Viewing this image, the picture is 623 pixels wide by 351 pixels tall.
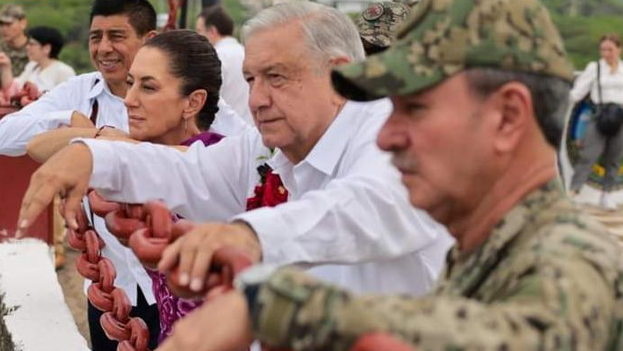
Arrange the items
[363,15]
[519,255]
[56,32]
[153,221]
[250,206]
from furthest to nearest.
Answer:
[56,32] → [363,15] → [250,206] → [153,221] → [519,255]

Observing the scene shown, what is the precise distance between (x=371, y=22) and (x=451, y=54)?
1926 millimetres

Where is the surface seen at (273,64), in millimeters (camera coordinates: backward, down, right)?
(-2243, -236, -81)

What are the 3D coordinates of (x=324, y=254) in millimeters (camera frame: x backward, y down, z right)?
(-1826, 137, 22)

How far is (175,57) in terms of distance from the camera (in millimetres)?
3116

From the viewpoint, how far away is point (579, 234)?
1223mm

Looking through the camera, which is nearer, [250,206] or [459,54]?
[459,54]

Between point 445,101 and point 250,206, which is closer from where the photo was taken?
point 445,101

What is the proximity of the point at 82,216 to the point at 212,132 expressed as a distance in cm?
45

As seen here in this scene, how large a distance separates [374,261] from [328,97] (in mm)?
416

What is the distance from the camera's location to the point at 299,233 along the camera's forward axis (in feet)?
5.74

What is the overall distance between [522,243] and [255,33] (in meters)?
1.12

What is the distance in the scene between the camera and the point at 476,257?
4.44 feet

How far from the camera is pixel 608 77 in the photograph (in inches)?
407

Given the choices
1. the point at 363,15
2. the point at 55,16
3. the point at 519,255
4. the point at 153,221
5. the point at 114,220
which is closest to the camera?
the point at 519,255

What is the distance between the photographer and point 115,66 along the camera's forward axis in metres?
3.84

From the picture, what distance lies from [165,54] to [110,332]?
3.26ft

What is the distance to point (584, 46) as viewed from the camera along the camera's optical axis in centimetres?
5201

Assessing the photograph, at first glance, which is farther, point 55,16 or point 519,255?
point 55,16

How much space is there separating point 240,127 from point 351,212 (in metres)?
1.65

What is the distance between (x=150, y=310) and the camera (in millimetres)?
3495

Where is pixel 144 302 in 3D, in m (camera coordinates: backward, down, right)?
(-3.51, 0.42, -0.56)

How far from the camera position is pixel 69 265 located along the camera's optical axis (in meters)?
6.58
